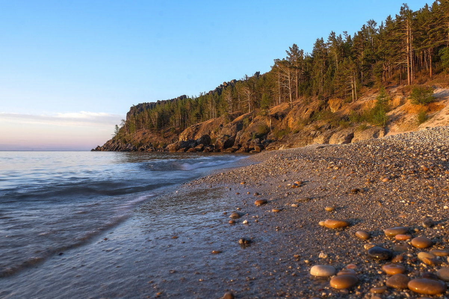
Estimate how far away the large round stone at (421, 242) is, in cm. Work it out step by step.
Opposite edges: (410, 242), (432, 242)
Real span ≈ 29.2 cm
Apparent span = 432 − 410 = 22 px
Focal length ≈ 240 px
Distance from the camera = focal length × real span ÷ apparent span = 240 × 29.2 ÷ 22 = 318.5 cm
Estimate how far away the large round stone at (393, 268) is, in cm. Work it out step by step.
Opposite edges: (381, 269), (405, 269)
Real span ≈ 27.2 cm
Apparent span = 405 − 381 = 24 px
Distance from the camera = focal length × real span ÷ apparent span = 240 × 27.2 ÷ 24 = 272.0 cm
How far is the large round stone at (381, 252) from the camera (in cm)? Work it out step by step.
Opposite edges: (368, 249), (392, 256)
Real span ≈ 32.9 cm
Apparent span = √((392 − 368)² + (256 − 249)²) = 25 px
Distance from the camera = focal length × real span ÷ apparent span = 240 × 32.9 ÷ 25 = 315.8 cm
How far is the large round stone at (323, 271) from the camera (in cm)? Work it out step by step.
Opposite edges: (309, 270), (336, 270)
Real span ≈ 31.6 cm
Apparent span = 336 − 309 = 27 px
Distance from the camera = focal length × real span ÷ apparent span = 240 × 31.6 ÷ 27 = 280.9 cm
